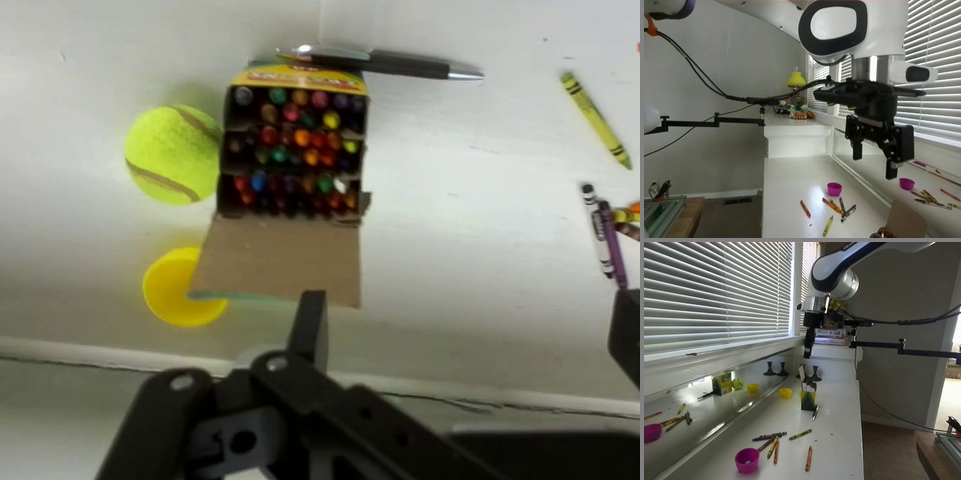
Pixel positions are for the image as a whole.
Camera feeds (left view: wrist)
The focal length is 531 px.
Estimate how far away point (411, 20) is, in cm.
33.6
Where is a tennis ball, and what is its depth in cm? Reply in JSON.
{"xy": [173, 154], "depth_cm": 31.0}
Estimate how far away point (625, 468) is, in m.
0.087
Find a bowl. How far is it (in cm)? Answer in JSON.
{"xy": [169, 297], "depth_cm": 38.7}
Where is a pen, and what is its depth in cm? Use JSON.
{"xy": [404, 65], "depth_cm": 34.4}
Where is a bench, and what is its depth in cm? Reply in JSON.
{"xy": [478, 156], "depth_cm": 37.9}
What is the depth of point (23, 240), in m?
0.389
